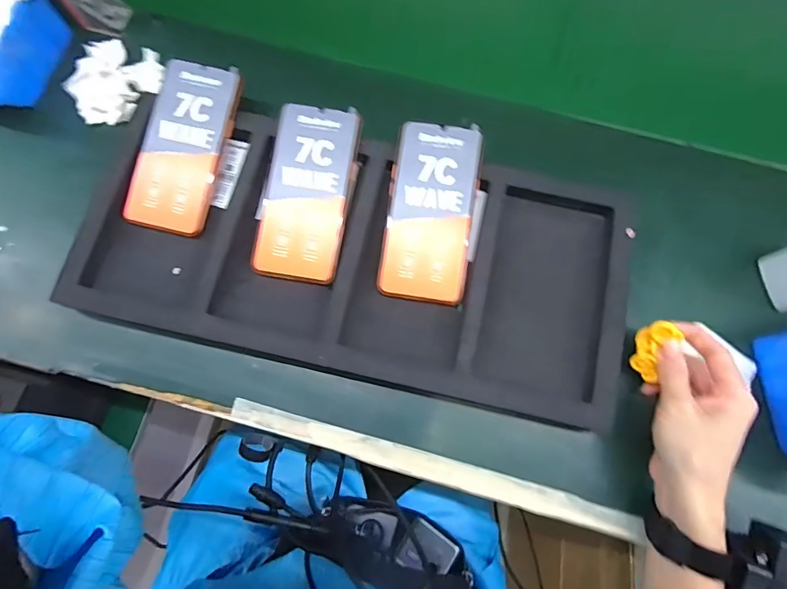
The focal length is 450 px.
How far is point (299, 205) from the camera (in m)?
0.413
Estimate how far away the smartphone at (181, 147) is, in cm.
42.9
